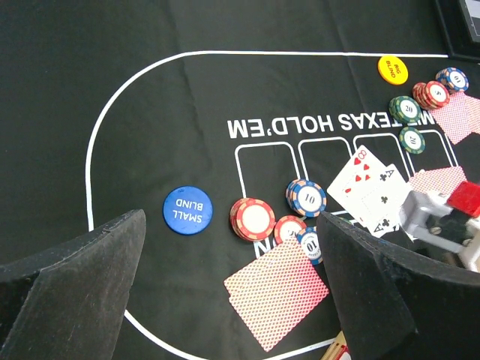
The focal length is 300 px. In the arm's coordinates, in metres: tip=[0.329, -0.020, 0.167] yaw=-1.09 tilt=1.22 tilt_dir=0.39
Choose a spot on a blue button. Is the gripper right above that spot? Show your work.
Blue button: at (187, 205)
Going straight down, the gripper lands at: (193, 249)
Offset right in the image ≈ -0.009 m
Offset up in the image ≈ 0.042 m
Image right, in the arm's axes = (cos(yaw), sin(yaw)) = (cos(-1.09), sin(-1.09)) = (0.462, -0.887)
Image up, in the arm's axes = (-sin(yaw), cos(yaw)) = (0.887, 0.462)
Move = offset right * image right + offset up * image up = -0.009 * (0.462, -0.887) + 0.042 * (0.887, 0.462) = (0.033, 0.027) m
Target = tip + move = (0.329, -0.020) + (0.033, 0.027) = (0.362, 0.007) m
Length of the move = sqrt(0.033^2 + 0.027^2) = 0.043 m
Lined up (within 0.02 m)? 0.043 >= 0.02, so no
